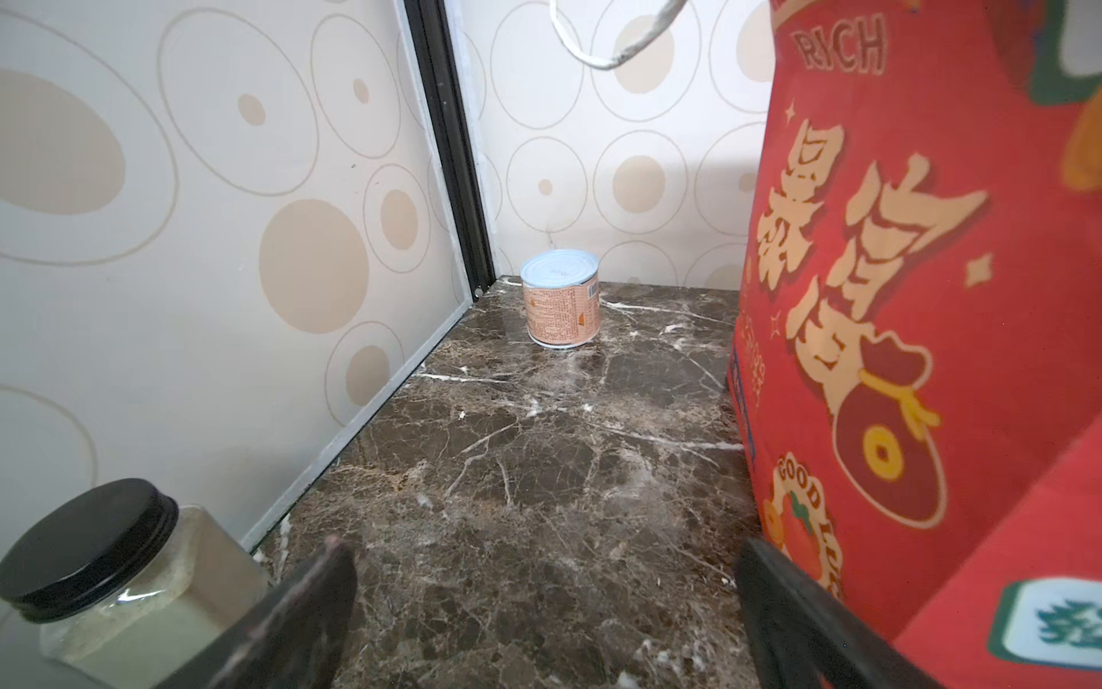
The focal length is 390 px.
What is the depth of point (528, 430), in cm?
29.2
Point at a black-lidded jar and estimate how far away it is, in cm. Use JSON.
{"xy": [89, 567], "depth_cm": 12.4}
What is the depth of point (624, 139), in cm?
41.8
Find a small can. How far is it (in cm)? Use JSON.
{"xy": [560, 299], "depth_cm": 34.3}
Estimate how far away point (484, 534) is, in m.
0.231
